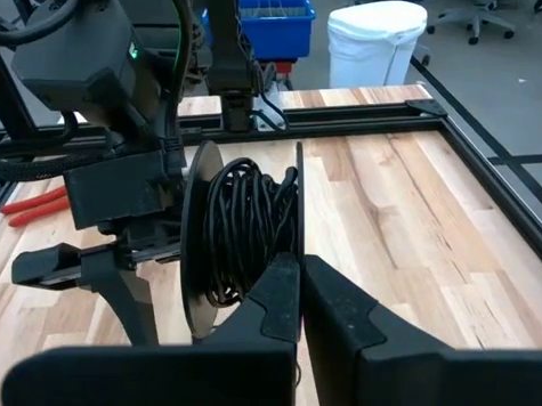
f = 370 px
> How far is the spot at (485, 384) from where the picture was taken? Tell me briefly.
About 3.6 cm from the camera.
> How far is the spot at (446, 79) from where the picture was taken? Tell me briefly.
About 259.2 cm from the camera.
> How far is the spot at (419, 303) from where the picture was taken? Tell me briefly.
About 41.2 cm from the camera.
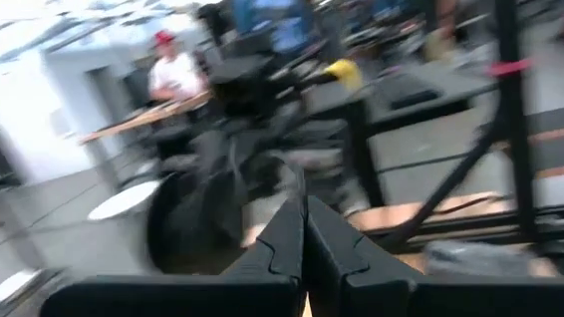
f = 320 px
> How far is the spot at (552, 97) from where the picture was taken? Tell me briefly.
About 283.5 cm from the camera.
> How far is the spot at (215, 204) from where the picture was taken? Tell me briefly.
About 25.6 cm from the camera.
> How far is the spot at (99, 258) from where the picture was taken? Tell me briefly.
About 289.1 cm from the camera.
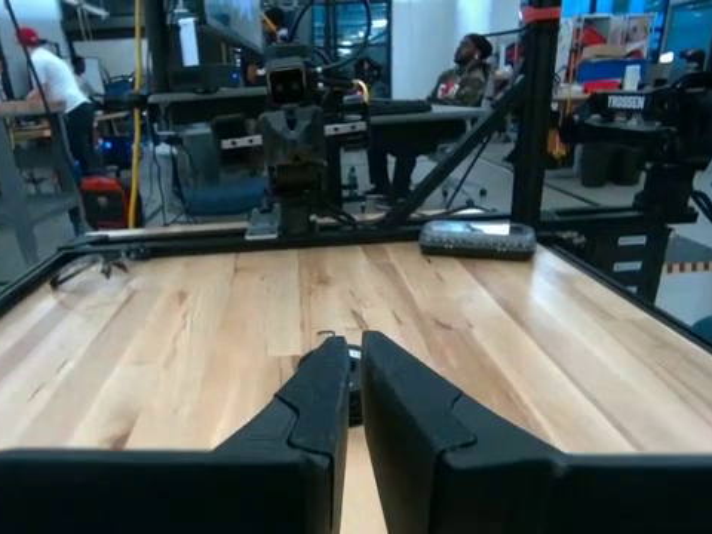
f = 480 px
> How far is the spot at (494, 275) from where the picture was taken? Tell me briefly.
About 64.8 cm from the camera.
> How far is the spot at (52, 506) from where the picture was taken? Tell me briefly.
About 3.2 cm from the camera.
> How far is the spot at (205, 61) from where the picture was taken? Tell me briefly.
About 100.1 cm from the camera.
